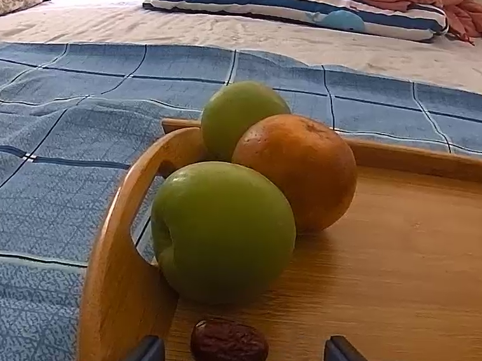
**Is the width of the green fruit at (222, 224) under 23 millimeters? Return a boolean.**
false

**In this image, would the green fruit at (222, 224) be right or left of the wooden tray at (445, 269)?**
left

